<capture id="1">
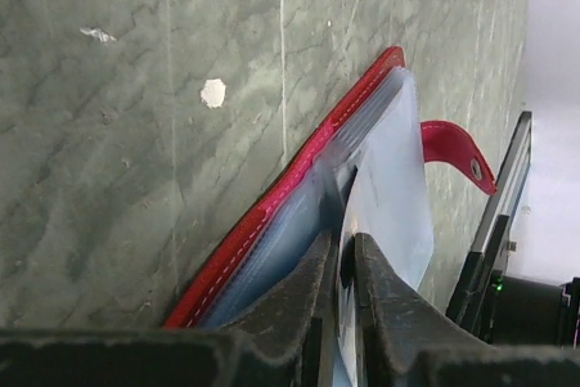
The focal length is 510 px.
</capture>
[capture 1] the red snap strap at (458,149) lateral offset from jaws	right by 4.4 centimeters
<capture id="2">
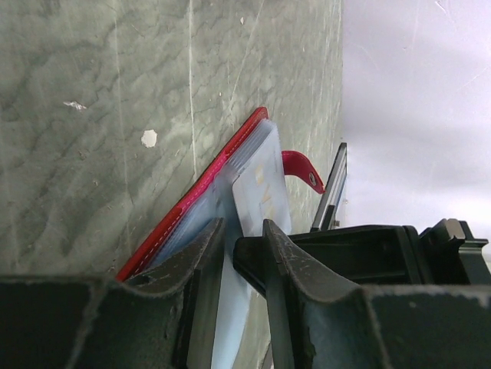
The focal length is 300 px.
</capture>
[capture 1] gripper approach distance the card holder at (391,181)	3.8 centimeters
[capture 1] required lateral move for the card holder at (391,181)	right
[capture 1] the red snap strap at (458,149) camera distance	21.5 centimeters
